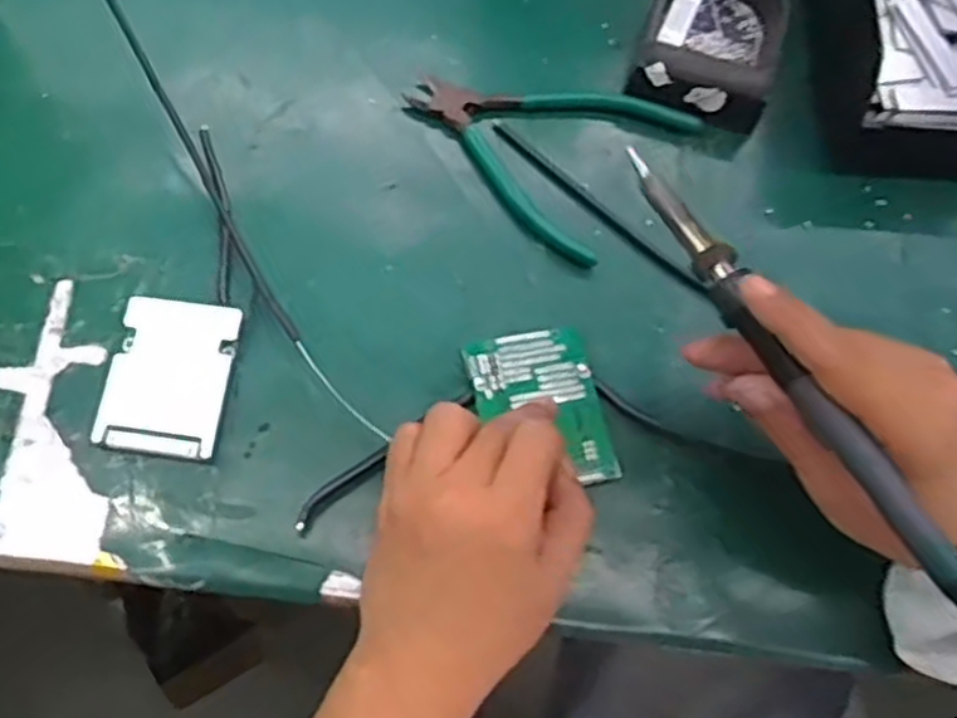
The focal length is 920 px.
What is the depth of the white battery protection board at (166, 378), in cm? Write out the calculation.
Endpoints: (184, 301), (151, 454)
Actual size ≈ 8.1 cm
Size in pixels = √((184 − 151)² + (454 − 301)²) = 157 px
Depth = focal length × actual size ÷ size in pixels = 920 × 8.1 ÷ 157 = 47.5 cm
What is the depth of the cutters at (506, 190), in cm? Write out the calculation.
Endpoints: (406, 104), (596, 259)
Actual size ≈ 14.2 cm
Size in pixels = √((596 − 406)² + (259 − 104)²) = 245 px
Depth = focal length × actual size ÷ size in pixels = 920 × 14.2 ÷ 245 = 53.3 cm
